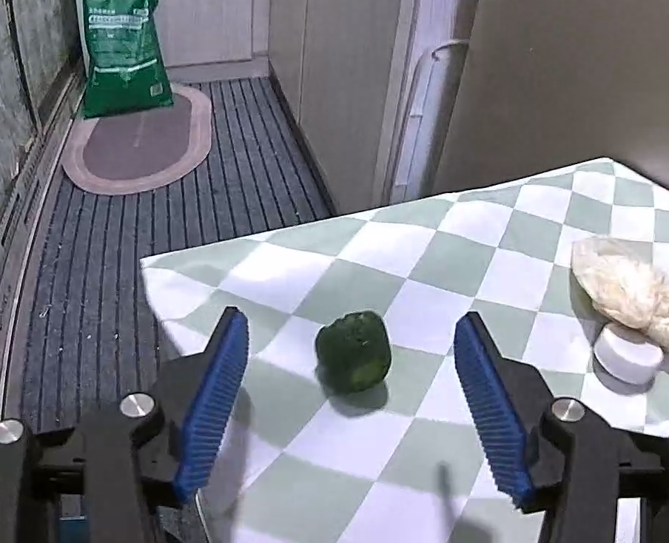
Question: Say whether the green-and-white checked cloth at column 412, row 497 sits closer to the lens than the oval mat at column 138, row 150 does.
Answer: Yes

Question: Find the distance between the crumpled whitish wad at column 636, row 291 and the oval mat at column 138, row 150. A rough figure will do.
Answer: It comes to 108 centimetres.

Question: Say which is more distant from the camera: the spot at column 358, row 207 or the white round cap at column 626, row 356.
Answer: The spot at column 358, row 207 is more distant.

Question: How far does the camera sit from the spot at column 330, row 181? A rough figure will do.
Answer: The depth is 86 centimetres.

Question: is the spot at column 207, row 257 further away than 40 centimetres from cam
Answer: No

